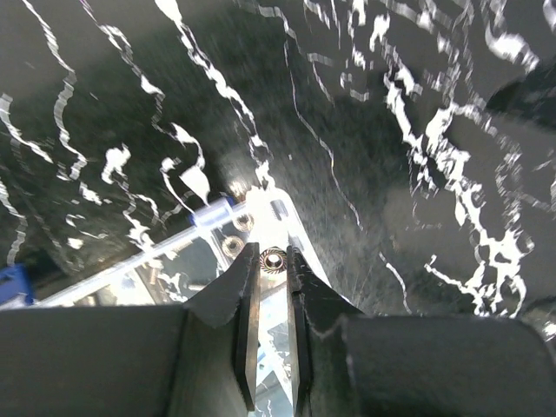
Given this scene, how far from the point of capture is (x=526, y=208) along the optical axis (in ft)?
0.865

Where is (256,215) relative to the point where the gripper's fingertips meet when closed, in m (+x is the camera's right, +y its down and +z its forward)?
(-0.013, -0.017, 0.071)

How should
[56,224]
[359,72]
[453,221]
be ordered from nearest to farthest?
[56,224] < [359,72] < [453,221]

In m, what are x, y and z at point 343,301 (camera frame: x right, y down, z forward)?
(0.016, 0.023, 0.086)

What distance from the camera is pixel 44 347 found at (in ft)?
0.103

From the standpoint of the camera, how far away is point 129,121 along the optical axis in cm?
19.9

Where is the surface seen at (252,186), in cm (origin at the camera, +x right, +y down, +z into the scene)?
(-1.7, -1.6, 21.8)

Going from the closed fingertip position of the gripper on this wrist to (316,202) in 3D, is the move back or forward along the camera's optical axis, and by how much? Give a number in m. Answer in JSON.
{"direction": "forward", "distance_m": 0.079}

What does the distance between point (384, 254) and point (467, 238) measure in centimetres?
7.0

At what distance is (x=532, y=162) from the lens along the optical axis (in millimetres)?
261

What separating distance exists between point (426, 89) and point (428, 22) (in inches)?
1.80

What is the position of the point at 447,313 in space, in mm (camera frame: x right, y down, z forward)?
(130, 78, 258)

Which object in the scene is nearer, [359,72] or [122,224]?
[122,224]

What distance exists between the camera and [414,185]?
24.2cm

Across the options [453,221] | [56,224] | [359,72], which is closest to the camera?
[56,224]

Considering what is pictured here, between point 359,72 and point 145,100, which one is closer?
point 145,100

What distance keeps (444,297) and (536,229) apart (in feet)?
0.313

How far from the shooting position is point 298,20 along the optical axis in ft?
0.700

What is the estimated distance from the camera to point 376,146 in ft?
0.763

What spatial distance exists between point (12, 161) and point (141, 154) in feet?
0.227

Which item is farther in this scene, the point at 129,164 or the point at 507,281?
the point at 507,281

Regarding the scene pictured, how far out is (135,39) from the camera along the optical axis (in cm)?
19.6

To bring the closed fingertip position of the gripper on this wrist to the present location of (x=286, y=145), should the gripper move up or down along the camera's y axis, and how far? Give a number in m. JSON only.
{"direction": "up", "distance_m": 0.062}

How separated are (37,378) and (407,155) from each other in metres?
0.243

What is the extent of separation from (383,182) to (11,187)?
22.9 cm

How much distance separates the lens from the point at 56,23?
18.7 centimetres

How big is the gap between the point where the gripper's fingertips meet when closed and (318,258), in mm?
89
